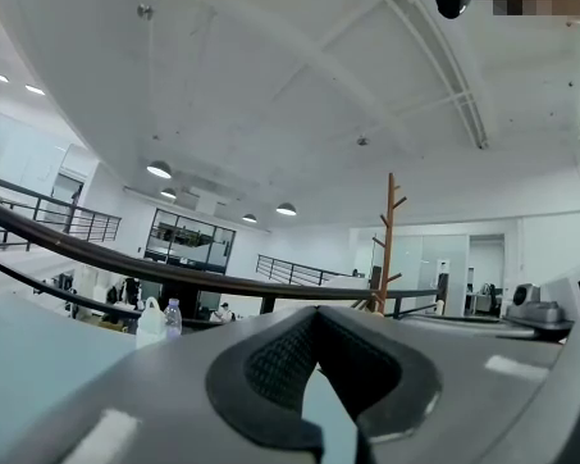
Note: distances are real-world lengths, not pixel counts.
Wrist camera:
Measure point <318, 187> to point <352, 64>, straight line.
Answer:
367 cm
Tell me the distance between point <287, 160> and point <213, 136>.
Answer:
188 cm
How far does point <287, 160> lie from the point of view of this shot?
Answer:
462 cm
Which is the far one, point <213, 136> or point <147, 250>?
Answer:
Point <147, 250>
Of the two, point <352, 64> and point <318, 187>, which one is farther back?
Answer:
Point <318, 187>
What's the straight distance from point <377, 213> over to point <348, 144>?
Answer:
157 cm
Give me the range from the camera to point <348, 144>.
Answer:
351 cm
